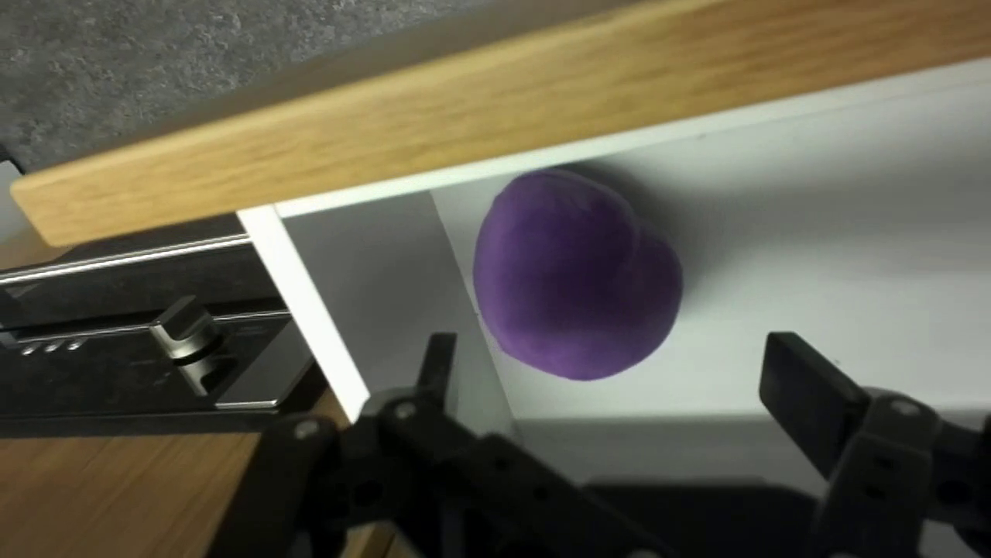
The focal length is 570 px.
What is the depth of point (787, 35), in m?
0.078
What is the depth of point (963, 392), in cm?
23.5
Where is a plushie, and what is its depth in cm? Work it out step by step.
Position in the image: (576, 276)
Opposite edges: (478, 237), (674, 322)
Size in the image = sqrt((674 - 478)**2 + (322 - 237)**2) = 214 px
Physical size ~ 7.6 cm
Distance = focal length * physical size / size in the image = 570 * 7.6 / 214 = 20.2 cm
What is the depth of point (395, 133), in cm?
10.0
